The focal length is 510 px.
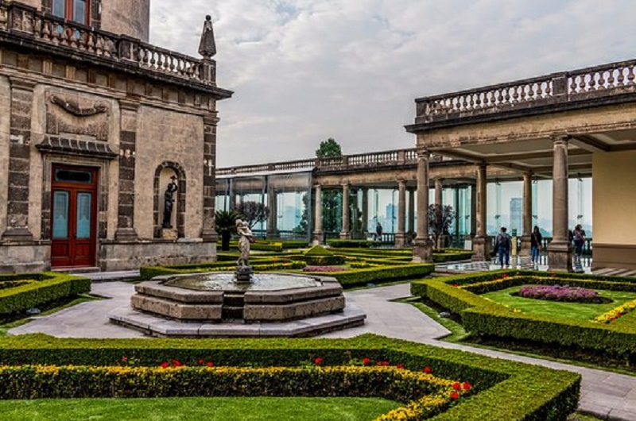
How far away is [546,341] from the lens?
8.01 meters

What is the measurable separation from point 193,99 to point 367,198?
2484 centimetres

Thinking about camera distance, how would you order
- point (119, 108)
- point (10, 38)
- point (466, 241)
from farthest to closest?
point (466, 241), point (119, 108), point (10, 38)

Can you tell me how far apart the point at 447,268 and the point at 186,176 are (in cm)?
1086

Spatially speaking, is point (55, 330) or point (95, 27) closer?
point (55, 330)

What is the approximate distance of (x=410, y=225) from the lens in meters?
38.5

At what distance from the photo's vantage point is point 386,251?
26.6 metres

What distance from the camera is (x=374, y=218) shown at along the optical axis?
4450 centimetres

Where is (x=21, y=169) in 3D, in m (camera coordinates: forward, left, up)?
(15.35, 8.92, 1.23)

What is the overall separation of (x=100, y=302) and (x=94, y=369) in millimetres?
6665

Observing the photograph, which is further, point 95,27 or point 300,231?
point 300,231

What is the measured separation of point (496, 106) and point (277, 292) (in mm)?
13620

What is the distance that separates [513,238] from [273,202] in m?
22.8

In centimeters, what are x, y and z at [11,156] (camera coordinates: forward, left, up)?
(1516, 909, 159)

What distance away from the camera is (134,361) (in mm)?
6242

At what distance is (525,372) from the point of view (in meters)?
5.41

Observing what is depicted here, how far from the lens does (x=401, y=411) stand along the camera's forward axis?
4727 mm

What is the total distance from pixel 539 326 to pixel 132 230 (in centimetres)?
1410

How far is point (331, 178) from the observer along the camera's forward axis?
3900 centimetres

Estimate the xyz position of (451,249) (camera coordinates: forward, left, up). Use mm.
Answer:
(28359, -7389, -2184)

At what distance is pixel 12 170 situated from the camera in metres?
15.2

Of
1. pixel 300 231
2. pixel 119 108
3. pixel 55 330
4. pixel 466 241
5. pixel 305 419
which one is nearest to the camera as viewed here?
pixel 305 419
